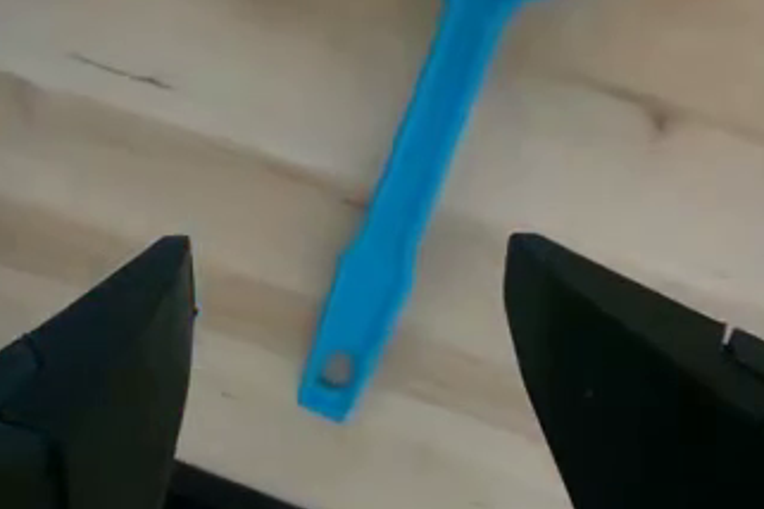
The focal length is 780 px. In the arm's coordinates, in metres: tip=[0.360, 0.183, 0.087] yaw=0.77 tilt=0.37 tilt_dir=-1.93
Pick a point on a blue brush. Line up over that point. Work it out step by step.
Blue brush: pixel (453, 79)
Going straight down, the gripper lands at: (459, 56)
Gap right in the picture: about -0.001 m
Gap up in the picture: about -0.006 m
Picture right, in the arm's axes = (cos(yaw), sin(yaw)) = (cos(0.77), sin(0.77)) = (0.718, 0.696)
Picture up, in the arm's axes = (-sin(yaw), cos(yaw)) = (-0.696, 0.718)
Move = gap right * picture right + gap up * picture up = -0.001 * (0.718, 0.696) + (-0.006) * (-0.696, 0.718) = (0.003, -0.005) m
Target = tip + move = (0.360, 0.183) + (0.003, -0.005) = (0.363, 0.178) m
Length of the move = sqrt(0.003^2 + (-0.005)^2) = 0.006 m
Lined up to begin with (within 0.02 m)? 0.006 < 0.02, so yes
